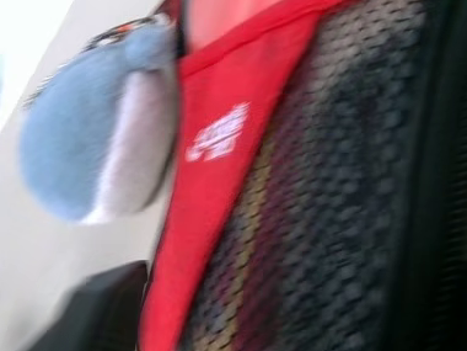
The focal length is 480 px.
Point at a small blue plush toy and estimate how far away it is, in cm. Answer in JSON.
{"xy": [97, 139], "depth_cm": 20.6}
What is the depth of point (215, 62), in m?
0.157
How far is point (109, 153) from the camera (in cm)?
20.6
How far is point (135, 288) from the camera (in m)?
0.092
